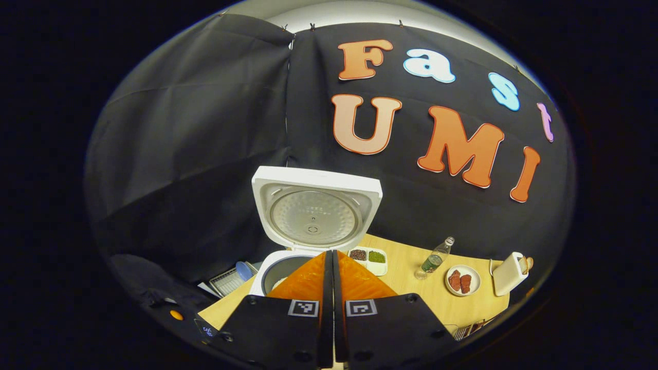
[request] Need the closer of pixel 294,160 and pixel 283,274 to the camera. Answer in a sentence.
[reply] That's pixel 283,274.
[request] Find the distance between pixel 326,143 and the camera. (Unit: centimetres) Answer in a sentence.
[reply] It's roughly 90.6 cm from the lens.
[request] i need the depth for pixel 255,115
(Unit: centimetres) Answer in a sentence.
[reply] I'd estimate 70.8 cm.
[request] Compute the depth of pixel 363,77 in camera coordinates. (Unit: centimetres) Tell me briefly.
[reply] Around 62.4 cm.
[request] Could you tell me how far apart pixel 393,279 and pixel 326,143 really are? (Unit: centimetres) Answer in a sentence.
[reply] The distance is about 83.6 cm.
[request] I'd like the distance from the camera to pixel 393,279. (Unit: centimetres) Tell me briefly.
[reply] Close to 49.0 cm.
